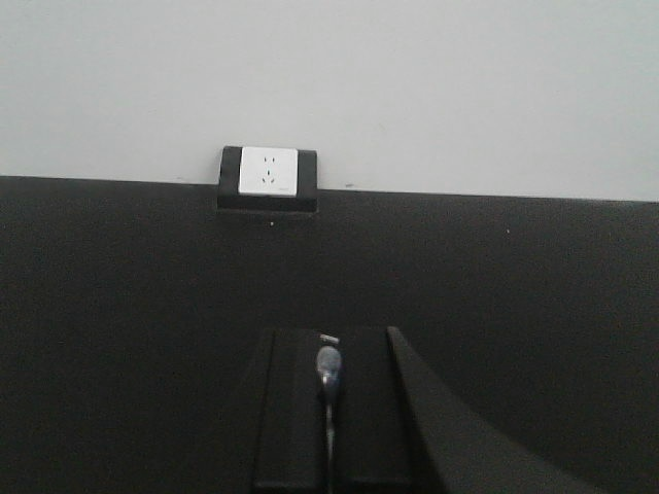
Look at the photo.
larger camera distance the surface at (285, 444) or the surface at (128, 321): surface at (128, 321)
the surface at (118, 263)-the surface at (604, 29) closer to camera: surface at (118, 263)
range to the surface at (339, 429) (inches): 3
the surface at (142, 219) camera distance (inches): 28
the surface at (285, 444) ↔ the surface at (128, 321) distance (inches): 19
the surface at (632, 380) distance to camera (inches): 19
